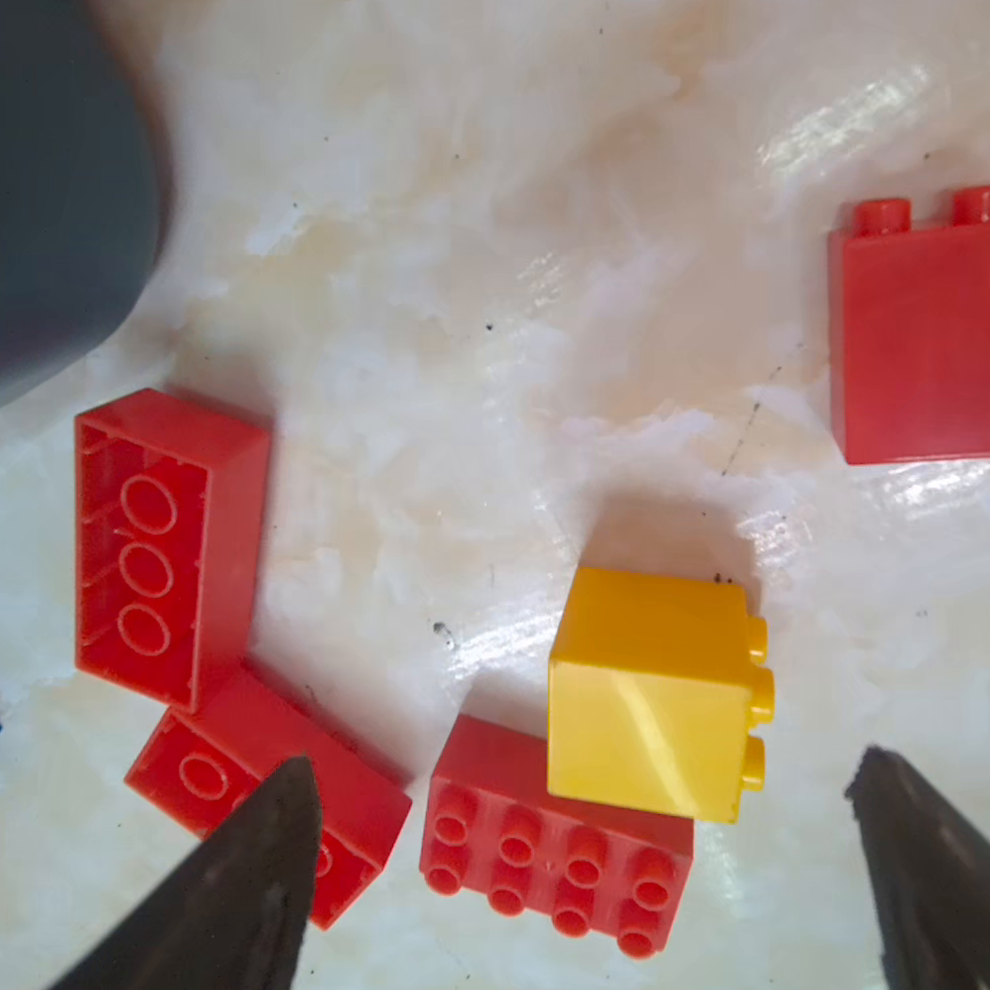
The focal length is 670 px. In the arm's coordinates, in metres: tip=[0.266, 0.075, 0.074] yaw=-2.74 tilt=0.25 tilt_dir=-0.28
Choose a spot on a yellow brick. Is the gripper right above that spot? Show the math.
Yellow brick: at (650, 694)
Going straight down, the gripper lands at: (618, 620)
Gap right in the picture ≈ 0.007 m
Gap up in the picture ≈ -0.009 m
Picture right, in the arm's axes = (cos(yaw), sin(yaw)) = (cos(-2.74), sin(-2.74)) = (-0.920, -0.391)
Picture up, in the arm's axes = (-sin(yaw), cos(yaw)) = (0.391, -0.920)
Move = gap right * picture right + gap up * picture up = 0.007 * (-0.920, -0.391) + (-0.009) * (0.391, -0.920) = (-0.010, 0.006) m
Target = tip + move = (0.266, 0.075) + (-0.010, 0.006) = (0.256, 0.081) m
Length of the move = sqrt((-0.010)^2 + 0.006^2) = 0.012 m
Lined up (within 0.02 m)? 0.012 < 0.02, so yes
